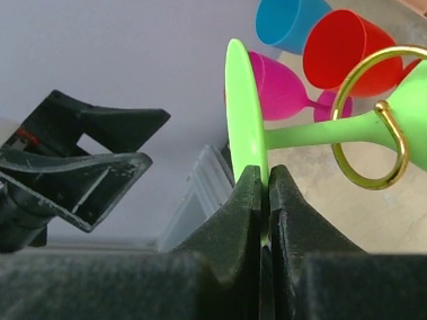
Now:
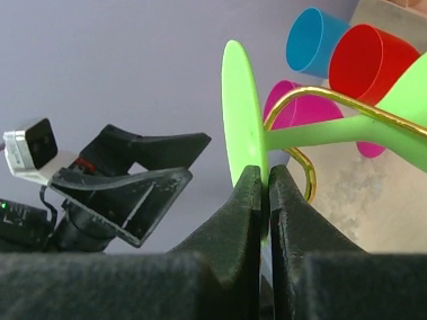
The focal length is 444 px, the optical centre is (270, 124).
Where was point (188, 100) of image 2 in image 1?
[141, 54]
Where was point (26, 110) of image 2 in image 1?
out of view
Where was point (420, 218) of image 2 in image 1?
[372, 201]
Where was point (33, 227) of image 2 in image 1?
out of view
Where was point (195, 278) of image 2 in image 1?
on the gripper
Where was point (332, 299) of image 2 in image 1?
on the gripper
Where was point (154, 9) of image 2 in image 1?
out of view
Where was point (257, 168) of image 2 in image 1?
on the gripper
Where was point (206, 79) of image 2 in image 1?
[162, 33]
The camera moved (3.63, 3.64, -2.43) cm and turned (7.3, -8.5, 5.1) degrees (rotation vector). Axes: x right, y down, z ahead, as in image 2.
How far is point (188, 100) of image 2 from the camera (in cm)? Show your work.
In image 1: (141, 54)
Lens distortion: small
Corrected for the turn = (141, 54) rotated by (-7.3, 8.5, -5.1) degrees = (208, 121)
Disparity in y = 121 - 100 = 21 px
Pixels from centre = 121 - 124 = -3 px
Depth = (focal length * move down - pixels from centre * move ahead) / disparity = (444 * 3.64 - (-3) * (-2.43)) / 21 = (1616.16 - 7.29) / 21 = 1608.87 / 21 = 76.6 cm
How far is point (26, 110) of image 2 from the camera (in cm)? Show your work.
In image 1: out of view, so can't triangulate
Depth by eye ≈ 68.4 cm
